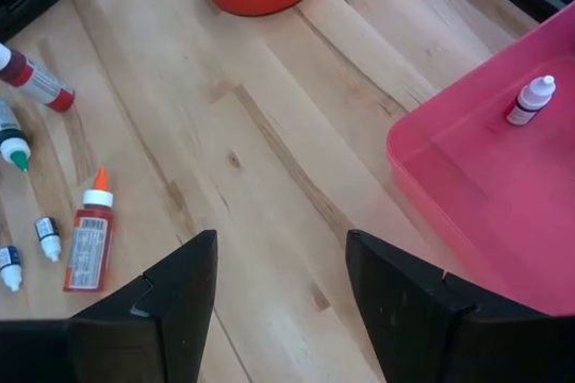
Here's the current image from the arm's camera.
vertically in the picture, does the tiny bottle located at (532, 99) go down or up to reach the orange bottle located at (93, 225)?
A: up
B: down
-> B
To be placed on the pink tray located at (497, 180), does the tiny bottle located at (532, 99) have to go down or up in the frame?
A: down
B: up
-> A
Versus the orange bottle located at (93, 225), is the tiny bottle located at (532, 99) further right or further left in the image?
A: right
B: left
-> A
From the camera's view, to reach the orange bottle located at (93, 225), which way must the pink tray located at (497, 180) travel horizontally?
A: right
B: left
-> B
